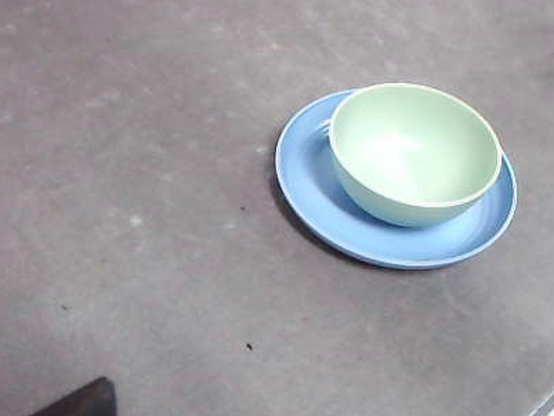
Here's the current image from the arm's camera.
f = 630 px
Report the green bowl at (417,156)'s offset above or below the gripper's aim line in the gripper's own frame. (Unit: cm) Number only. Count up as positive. -5.1
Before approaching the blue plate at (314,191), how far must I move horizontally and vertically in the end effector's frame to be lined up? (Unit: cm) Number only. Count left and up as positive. +3.0, -6.8
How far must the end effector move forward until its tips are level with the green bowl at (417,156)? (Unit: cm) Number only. 43.1
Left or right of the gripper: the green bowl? right
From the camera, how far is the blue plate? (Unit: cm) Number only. 50.6
